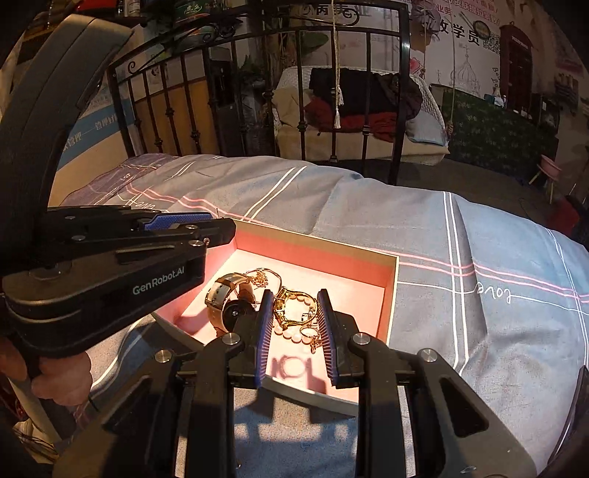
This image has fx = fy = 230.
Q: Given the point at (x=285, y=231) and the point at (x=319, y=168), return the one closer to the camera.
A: the point at (x=285, y=231)
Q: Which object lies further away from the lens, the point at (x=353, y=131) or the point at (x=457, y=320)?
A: the point at (x=353, y=131)
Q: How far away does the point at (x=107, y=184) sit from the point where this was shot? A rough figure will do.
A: 55 cm
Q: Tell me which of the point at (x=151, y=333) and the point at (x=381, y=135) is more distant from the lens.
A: the point at (x=381, y=135)
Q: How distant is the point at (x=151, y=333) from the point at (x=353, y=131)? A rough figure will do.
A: 129 cm
